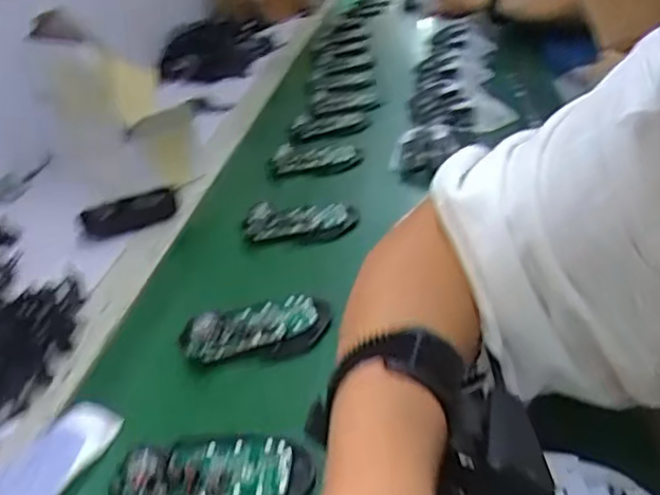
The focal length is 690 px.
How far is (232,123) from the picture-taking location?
113.1 centimetres

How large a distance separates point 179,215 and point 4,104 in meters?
0.393

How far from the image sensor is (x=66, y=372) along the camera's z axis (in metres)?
0.531

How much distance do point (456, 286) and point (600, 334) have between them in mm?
69

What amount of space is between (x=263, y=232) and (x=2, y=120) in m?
0.553

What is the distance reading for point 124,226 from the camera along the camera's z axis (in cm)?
76.3

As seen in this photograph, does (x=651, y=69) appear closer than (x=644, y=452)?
Yes

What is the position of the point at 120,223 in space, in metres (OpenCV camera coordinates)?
(-0.233, -0.026, 0.763)

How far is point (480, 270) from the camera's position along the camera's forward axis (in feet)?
1.114

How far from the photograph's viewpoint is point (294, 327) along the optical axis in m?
0.525

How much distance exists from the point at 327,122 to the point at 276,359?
0.558 metres

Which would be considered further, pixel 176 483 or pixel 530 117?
pixel 530 117

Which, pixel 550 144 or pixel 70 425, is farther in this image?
pixel 70 425

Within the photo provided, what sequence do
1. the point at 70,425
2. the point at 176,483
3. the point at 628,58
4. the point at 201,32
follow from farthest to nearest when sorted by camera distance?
the point at 201,32 → the point at 70,425 → the point at 176,483 → the point at 628,58

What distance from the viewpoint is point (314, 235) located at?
0.676 meters

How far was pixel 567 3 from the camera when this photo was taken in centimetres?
125.7

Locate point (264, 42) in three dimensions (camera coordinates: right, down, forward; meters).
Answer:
(-0.162, -0.508, 1.695)

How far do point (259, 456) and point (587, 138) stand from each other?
0.256 metres

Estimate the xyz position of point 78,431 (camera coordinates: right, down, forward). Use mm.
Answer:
(-166, 121, 456)

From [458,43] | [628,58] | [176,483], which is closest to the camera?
[628,58]

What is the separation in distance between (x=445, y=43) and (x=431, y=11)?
0.808ft

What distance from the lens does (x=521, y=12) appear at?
130.2cm

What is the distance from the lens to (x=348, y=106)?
1.048 meters
